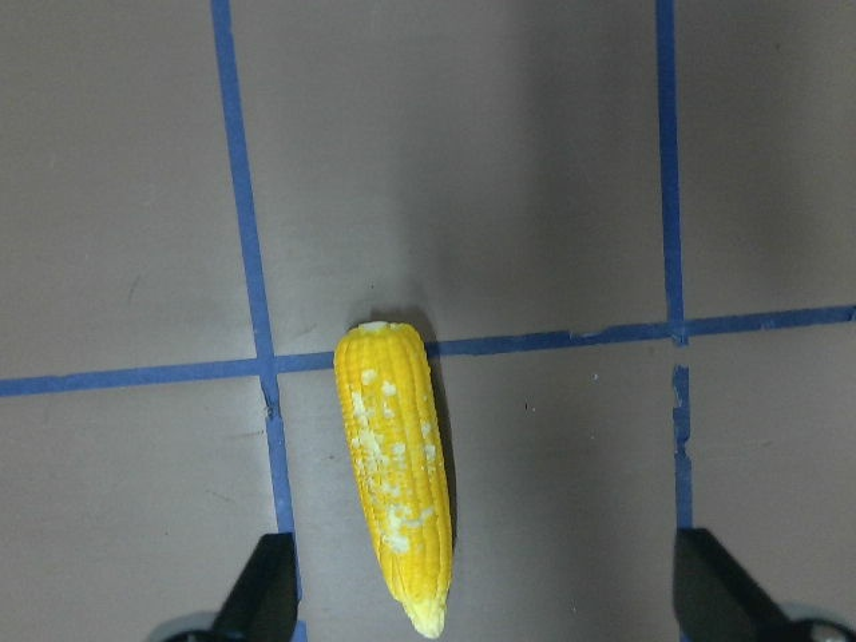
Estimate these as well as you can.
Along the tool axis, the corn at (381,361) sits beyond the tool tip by 158 millimeters.
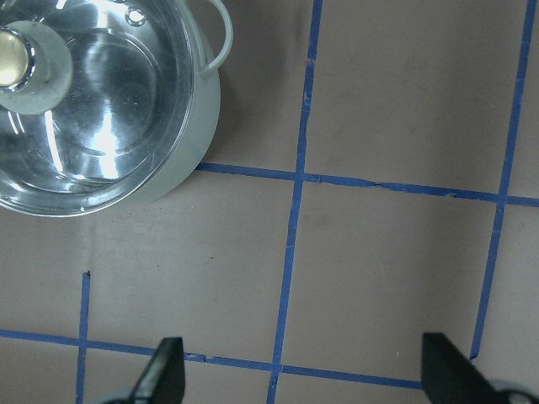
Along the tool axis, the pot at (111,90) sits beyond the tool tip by 262 millimeters.
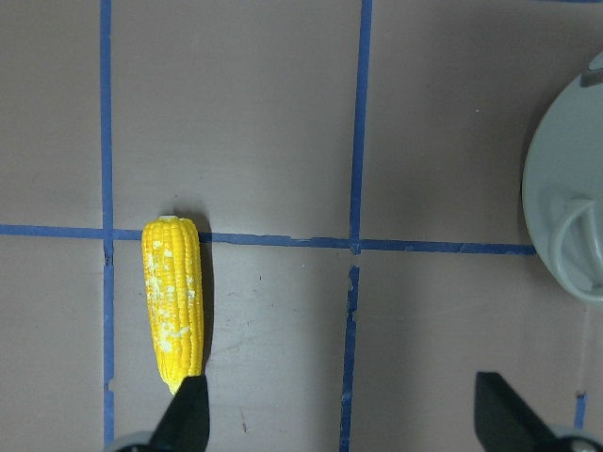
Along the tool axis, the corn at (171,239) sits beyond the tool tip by 223 millimeters.
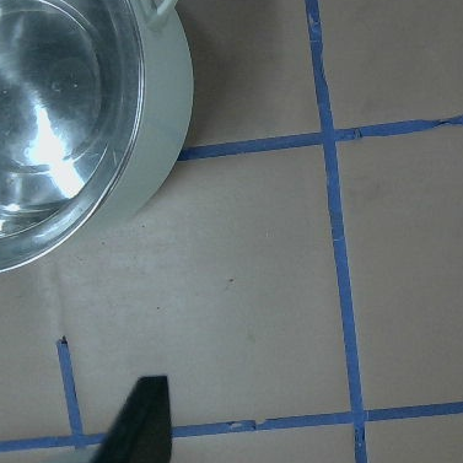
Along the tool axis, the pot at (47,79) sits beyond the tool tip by 270 millimeters.
